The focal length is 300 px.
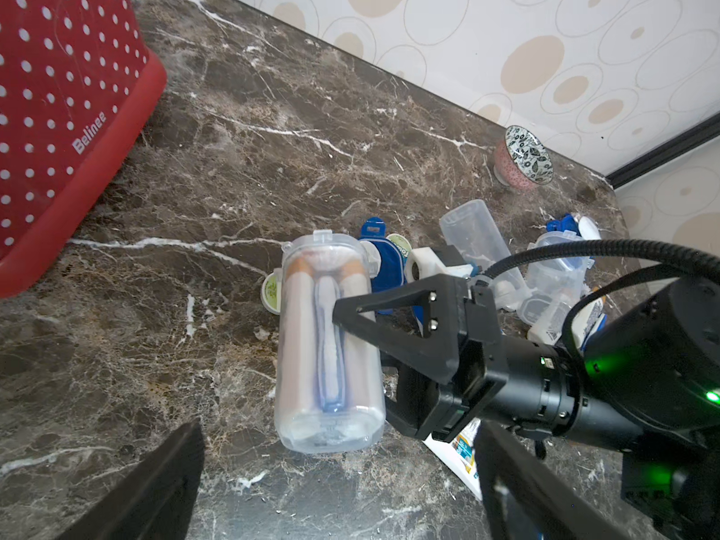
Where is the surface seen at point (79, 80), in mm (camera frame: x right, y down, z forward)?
(-223, -141, 223)

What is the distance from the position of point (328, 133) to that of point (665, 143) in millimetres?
829

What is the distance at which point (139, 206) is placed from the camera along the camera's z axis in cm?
29.7

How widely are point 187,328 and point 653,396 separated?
1.096 feet

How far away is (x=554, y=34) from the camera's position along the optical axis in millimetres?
561

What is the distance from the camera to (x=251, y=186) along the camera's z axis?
0.36 m

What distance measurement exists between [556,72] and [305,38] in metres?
0.49

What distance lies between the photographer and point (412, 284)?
20.8cm

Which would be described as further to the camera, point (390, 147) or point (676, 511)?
point (390, 147)

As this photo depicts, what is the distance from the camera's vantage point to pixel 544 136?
0.75 metres

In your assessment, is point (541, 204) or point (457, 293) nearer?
point (457, 293)

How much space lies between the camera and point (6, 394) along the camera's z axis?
0.696 ft

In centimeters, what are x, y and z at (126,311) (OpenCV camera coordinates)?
(-21.7, 3.6, 26.4)

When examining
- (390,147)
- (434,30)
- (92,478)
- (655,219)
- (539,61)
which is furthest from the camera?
(655,219)

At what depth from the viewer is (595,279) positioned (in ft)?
2.06

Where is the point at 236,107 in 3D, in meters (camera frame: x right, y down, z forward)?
(-0.166, -0.203, 0.391)

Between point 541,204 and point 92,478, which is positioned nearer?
point 92,478

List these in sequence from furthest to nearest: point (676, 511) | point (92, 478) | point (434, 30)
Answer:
1. point (434, 30)
2. point (92, 478)
3. point (676, 511)

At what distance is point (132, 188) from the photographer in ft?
0.98

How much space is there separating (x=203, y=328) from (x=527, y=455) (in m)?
0.29

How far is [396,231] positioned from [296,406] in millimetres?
312

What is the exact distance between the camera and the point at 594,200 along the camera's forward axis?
29.19 inches

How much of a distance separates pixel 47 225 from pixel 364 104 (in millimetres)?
442
